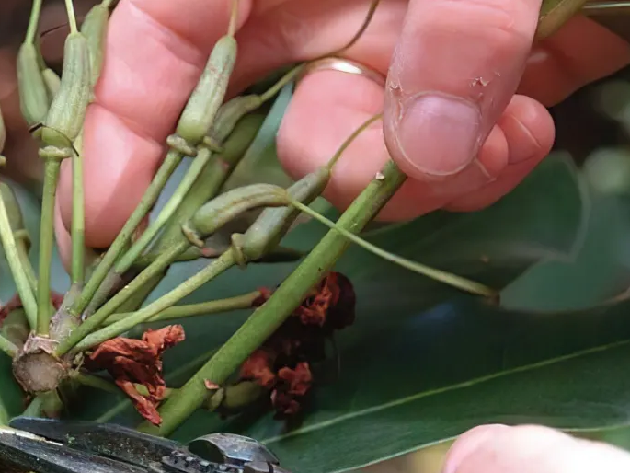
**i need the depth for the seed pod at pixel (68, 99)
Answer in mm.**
356 mm

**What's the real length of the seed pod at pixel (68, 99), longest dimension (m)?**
0.03 m

